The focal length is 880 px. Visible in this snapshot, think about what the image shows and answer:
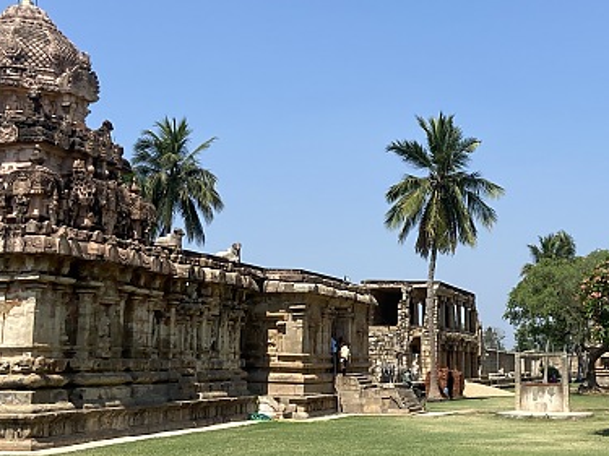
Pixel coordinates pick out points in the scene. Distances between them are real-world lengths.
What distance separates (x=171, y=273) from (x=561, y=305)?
31116 mm

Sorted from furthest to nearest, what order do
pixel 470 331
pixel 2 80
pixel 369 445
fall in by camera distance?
pixel 470 331 → pixel 2 80 → pixel 369 445

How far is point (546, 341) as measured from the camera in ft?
205

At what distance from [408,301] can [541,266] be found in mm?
8720

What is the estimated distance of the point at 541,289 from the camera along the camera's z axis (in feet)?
171

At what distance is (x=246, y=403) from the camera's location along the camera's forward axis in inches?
1130

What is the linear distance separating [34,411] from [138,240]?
6319 mm

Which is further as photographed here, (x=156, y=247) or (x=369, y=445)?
(x=156, y=247)

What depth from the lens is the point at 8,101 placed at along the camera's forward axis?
2366 centimetres

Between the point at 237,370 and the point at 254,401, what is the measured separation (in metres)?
1.17

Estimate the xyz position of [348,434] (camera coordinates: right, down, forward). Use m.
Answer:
(1.15, 5.22, 22.42)

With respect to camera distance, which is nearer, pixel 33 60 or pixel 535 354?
pixel 33 60

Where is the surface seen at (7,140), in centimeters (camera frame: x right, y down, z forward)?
(-721, -216, 2227)

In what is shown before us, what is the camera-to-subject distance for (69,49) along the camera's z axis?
81.9 ft

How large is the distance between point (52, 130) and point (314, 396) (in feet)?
42.5

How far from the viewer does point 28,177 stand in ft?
68.8

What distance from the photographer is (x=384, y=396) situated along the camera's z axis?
3241 centimetres

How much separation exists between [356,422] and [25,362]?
34.9ft

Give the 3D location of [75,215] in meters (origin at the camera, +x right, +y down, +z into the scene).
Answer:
(-5.41, -0.33, 21.62)

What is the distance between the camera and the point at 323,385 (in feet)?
104

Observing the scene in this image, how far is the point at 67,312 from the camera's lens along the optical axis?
21.3m

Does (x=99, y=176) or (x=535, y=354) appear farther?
(x=535, y=354)

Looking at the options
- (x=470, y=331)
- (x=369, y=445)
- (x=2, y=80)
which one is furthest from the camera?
(x=470, y=331)
